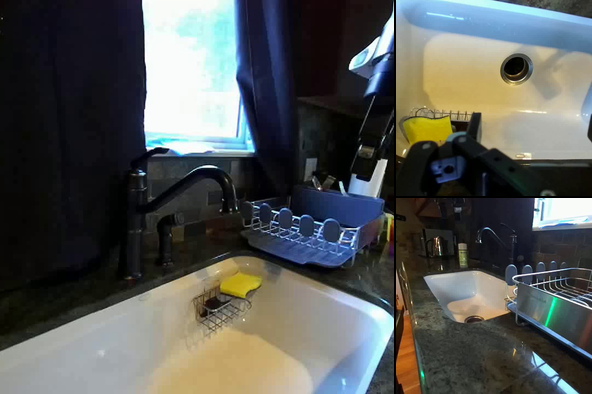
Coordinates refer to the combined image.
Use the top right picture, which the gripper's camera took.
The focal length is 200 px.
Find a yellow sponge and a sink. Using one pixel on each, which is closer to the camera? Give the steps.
Yellow sponge: pixel (427, 129), depth ≈ 54.1 cm
Sink: pixel (512, 103), depth ≈ 73.5 cm
Comparison: 54.1 < 73.5
Closer: yellow sponge
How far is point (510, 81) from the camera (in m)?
0.69
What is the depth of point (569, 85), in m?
0.74
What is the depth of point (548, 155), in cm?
64.6
